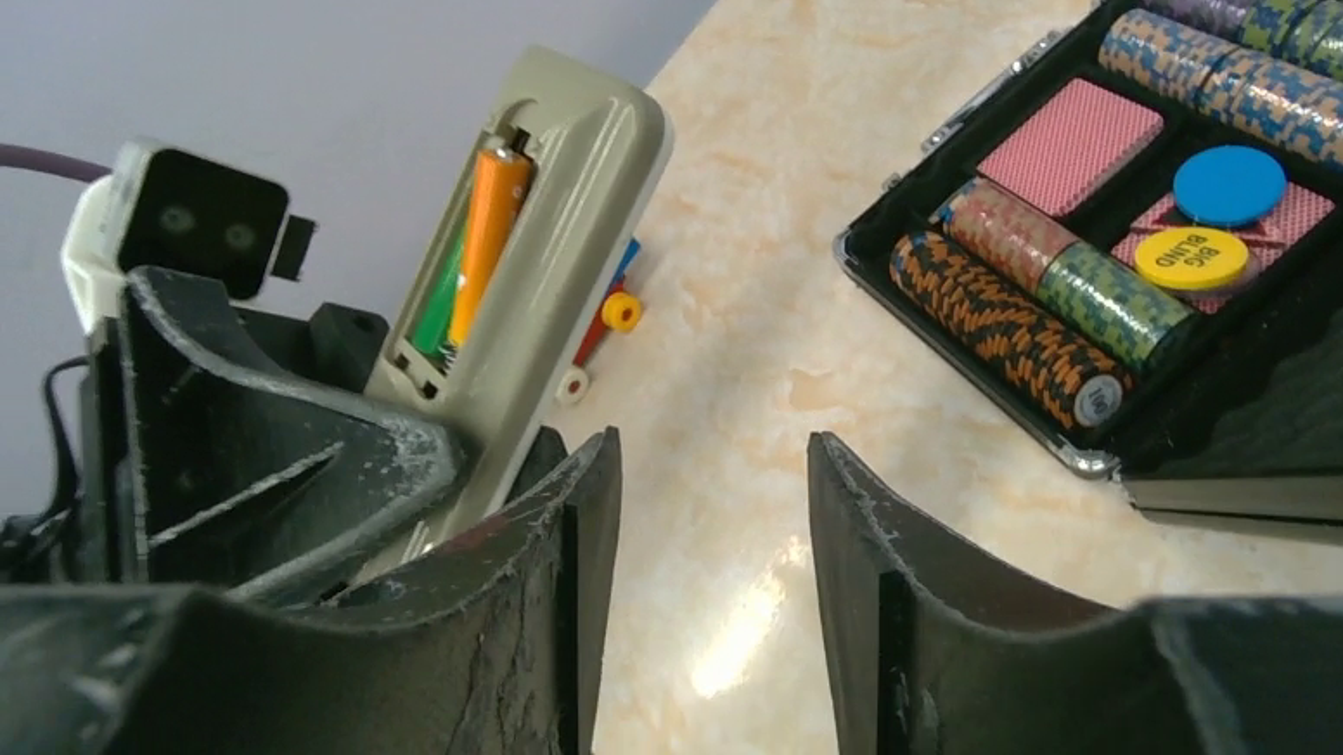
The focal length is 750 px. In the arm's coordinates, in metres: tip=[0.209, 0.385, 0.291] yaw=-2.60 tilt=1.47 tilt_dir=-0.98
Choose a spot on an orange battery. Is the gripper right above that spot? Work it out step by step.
Orange battery: at (502, 167)
Spot straight below the gripper: (957, 681)
Error right in the picture ≈ -0.026 m
Error up in the picture ≈ 0.045 m
Picture right, in the arm's axes = (cos(yaw), sin(yaw)) = (cos(-2.60), sin(-2.60)) = (-0.857, -0.516)
Picture up, in the arm's axes = (-sin(yaw), cos(yaw)) = (0.516, -0.857)
Move = error right × picture right + error up × picture up = -0.026 × (-0.857, -0.516) + 0.045 × (0.516, -0.857) = (0.046, -0.025) m
New position = tip + move = (0.209, 0.385) + (0.046, -0.025) = (0.255, 0.360) m
Distance to move = √(0.046² + (-0.025)²) = 0.052 m
Lined up (within 0.02 m)? 0.052 ≥ 0.02, so no
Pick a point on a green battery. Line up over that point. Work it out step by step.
Green battery: at (430, 335)
Spot straight below the gripper: (957, 681)
Error right in the picture ≈ -0.057 m
Error up in the picture ≈ 0.026 m
Picture right, in the arm's axes = (cos(yaw), sin(yaw)) = (cos(-2.60), sin(-2.60)) = (-0.857, -0.516)
Picture up, in the arm's axes = (-sin(yaw), cos(yaw)) = (0.516, -0.857)
Move = error right × picture right + error up × picture up = -0.057 × (-0.857, -0.516) + 0.026 × (0.516, -0.857) = (0.062, 0.007) m
New position = tip + move = (0.209, 0.385) + (0.062, 0.007) = (0.271, 0.392) m
Distance to move = √(0.062² + 0.007²) = 0.062 m
Lined up before moving (within 0.02 m)? 0.062 ≥ 0.02, so no
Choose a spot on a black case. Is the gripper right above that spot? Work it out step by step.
Black case: at (1286, 435)
Spot straight below the gripper: (957, 681)
Error right in the picture ≈ 0.141 m
Error up in the picture ≈ 0.053 m
Picture right, in the arm's axes = (cos(yaw), sin(yaw)) = (cos(-2.60), sin(-2.60)) = (-0.857, -0.516)
Picture up, in the arm's axes = (-sin(yaw), cos(yaw)) = (0.516, -0.857)
Move = error right × picture right + error up × picture up = 0.141 × (-0.857, -0.516) + 0.053 × (0.516, -0.857) = (-0.093, -0.118) m
New position = tip + move = (0.209, 0.385) + (-0.093, -0.118) = (0.116, 0.267) m
Distance to move = √((-0.093)² + (-0.118)²) = 0.150 m
Lined up (within 0.02 m)? 0.150 ≥ 0.02, so no
